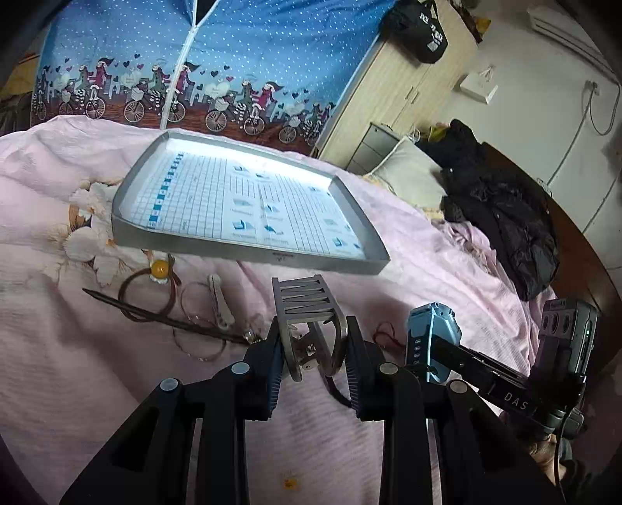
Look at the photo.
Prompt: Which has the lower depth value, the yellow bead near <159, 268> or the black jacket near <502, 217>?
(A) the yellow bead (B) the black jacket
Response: A

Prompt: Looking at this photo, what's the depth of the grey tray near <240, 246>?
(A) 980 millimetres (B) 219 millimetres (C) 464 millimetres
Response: B

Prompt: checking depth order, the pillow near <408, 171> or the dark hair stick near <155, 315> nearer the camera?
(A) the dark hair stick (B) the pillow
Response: A

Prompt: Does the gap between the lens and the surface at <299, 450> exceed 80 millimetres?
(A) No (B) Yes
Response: B

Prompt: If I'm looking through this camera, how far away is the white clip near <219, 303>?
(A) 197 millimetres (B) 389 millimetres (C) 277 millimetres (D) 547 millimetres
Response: A

